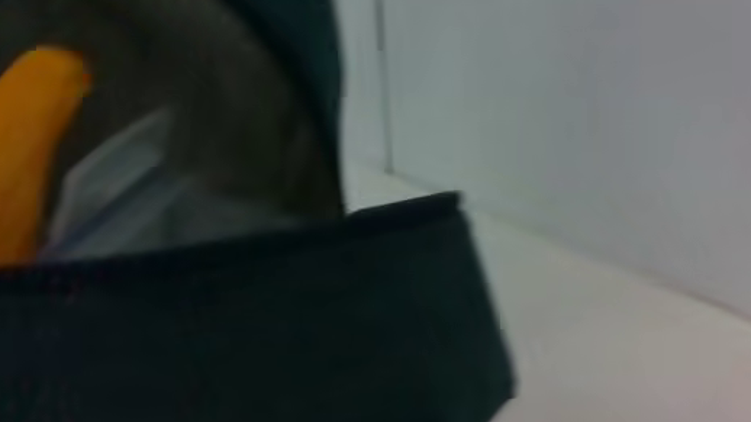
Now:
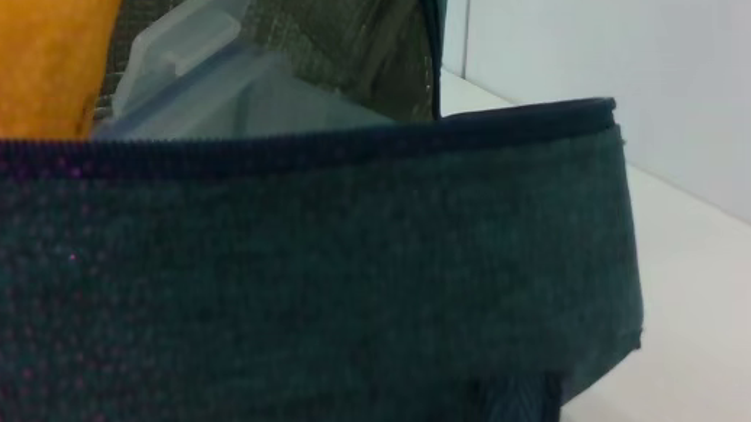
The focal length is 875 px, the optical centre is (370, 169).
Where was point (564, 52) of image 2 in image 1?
[473, 140]
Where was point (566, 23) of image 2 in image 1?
[471, 115]
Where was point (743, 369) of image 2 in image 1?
[641, 408]
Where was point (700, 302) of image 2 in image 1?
[605, 353]
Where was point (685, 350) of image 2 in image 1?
[591, 396]
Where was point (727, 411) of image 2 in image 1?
out of view
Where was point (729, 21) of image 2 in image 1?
[604, 102]
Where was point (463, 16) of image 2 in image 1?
[382, 115]
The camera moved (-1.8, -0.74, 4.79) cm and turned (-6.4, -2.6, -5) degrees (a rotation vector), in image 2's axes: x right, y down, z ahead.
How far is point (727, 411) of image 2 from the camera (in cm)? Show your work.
In image 1: out of view, so can't triangulate
Depth by eye ≈ 35.1 cm
